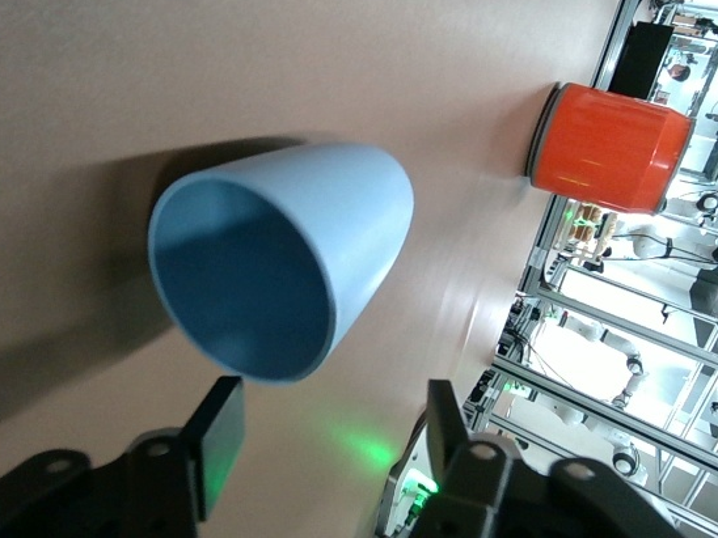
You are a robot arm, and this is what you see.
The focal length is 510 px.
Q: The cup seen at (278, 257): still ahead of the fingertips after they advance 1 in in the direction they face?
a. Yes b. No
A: a
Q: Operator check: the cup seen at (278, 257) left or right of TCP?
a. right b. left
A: b
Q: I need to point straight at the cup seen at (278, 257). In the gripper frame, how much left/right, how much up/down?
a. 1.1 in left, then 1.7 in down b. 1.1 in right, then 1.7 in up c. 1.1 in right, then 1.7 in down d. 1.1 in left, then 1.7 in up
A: d
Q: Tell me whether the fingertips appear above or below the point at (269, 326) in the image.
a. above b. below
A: b
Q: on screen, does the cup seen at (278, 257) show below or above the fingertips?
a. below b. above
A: b
